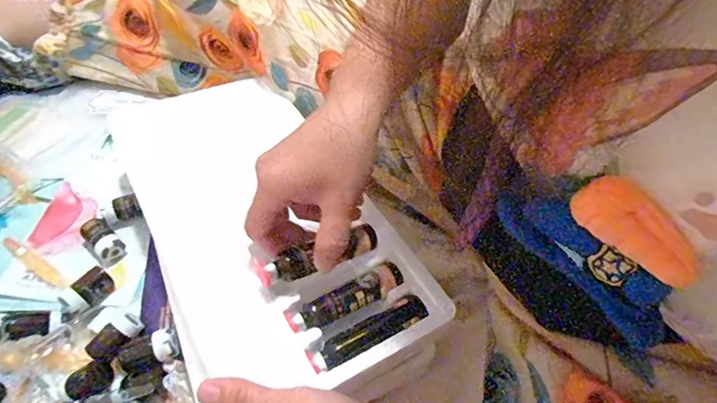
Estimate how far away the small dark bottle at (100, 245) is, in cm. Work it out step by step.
Edge pixels: (86, 221), (119, 261)
Actual size: about 4.4 cm
Size in the image = sqrt((119 - 86)^2 + (261 - 221)^2) = 52 px
Focal length: about 460 px
Distance from the camera = focal length * actual size / size in the image = 460 * 4.4 / 52 = 38.9 cm
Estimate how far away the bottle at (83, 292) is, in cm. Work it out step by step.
Edge pixels: (62, 312), (109, 274)
Actual size: about 4.7 cm
Size in the image = sqrt((109 - 62)^2 + (312 - 274)^2) = 60 px
Distance from the camera = focal length * actual size / size in the image = 460 * 4.7 / 60 = 36.0 cm
